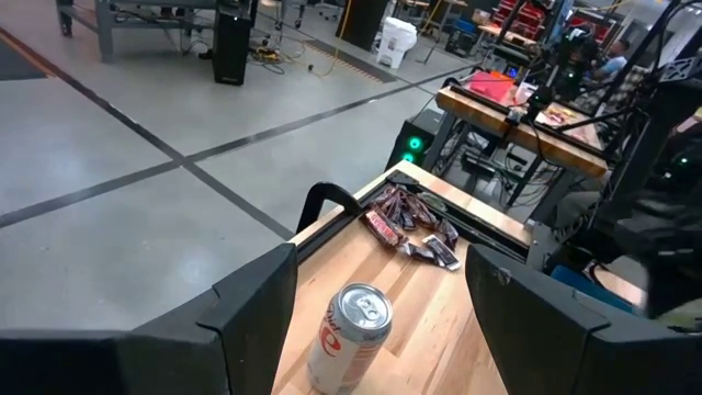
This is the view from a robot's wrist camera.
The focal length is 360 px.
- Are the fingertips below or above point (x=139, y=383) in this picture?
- Above.
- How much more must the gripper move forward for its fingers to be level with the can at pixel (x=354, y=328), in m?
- 0.167 m.
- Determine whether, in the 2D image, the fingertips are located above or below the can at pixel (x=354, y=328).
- Above.
